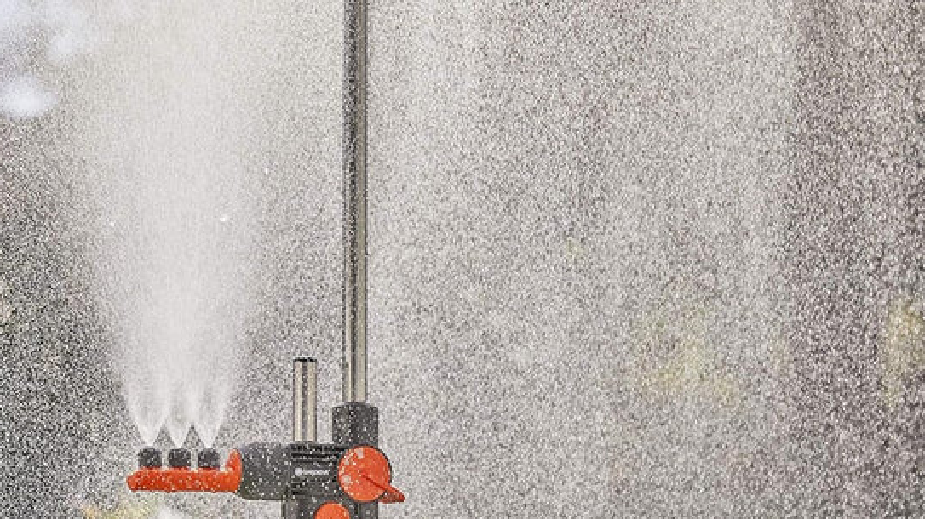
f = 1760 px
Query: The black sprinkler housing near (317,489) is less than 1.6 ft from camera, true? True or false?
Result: false
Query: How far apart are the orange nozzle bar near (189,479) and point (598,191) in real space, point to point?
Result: about 1.6 ft
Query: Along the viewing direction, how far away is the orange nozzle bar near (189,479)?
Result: about 4.1 ft
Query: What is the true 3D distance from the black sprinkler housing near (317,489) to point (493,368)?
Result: about 1.0 ft
